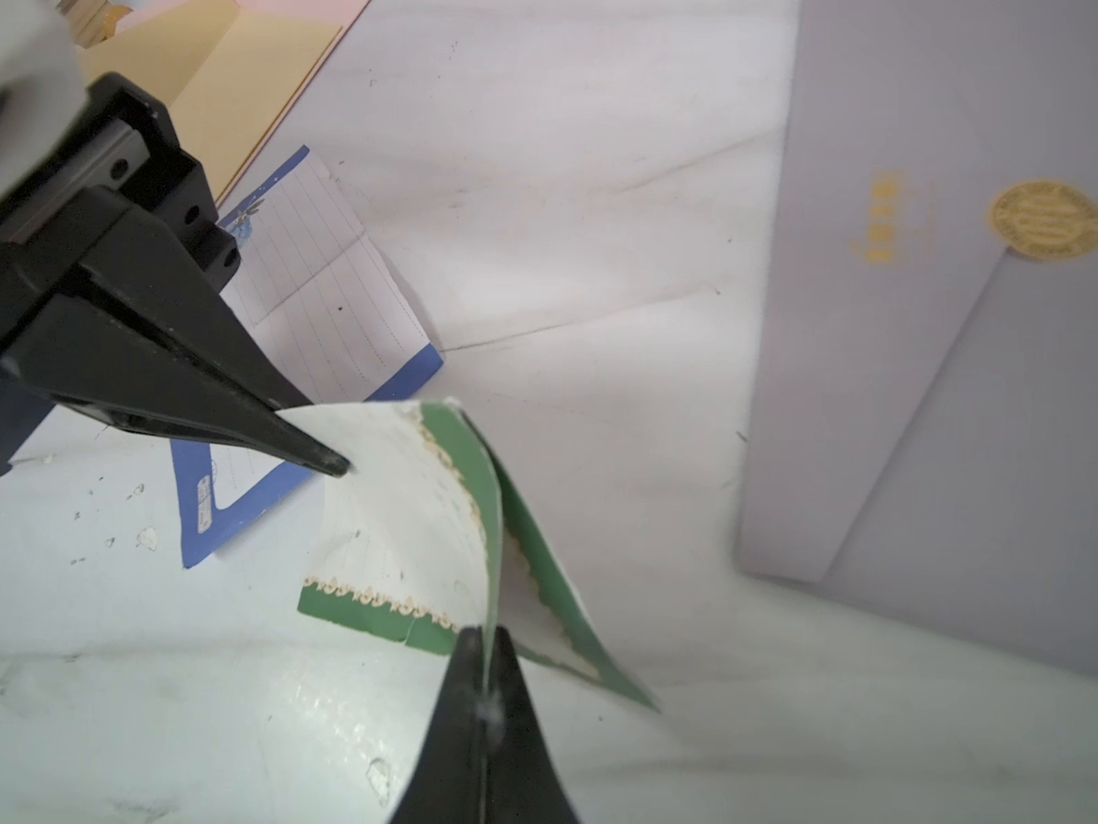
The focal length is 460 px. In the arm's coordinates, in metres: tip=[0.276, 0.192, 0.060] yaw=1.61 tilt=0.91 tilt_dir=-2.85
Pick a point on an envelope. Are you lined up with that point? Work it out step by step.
Envelope: at (978, 358)
Where the gripper would land if it went straight down: (534, 643)
Error right in the picture: about 0.128 m
Error up in the picture: about 0.069 m
Picture right, in the arm's axes = (cos(yaw), sin(yaw)) = (cos(1.61), sin(1.61)) = (-0.039, 0.999)
Picture up, in the arm's axes = (-sin(yaw), cos(yaw)) = (-0.999, -0.039)
Move = error right * picture right + error up * picture up = 0.128 * (-0.039, 0.999) + 0.069 * (-0.999, -0.039) = (-0.074, 0.125) m
New position = tip + move = (0.276, 0.192) + (-0.074, 0.125) = (0.202, 0.317) m
Distance to move = sqrt((-0.074)^2 + 0.125^2) = 0.145 m
Lined up (within 0.02 m)? 0.145 >= 0.02, so no
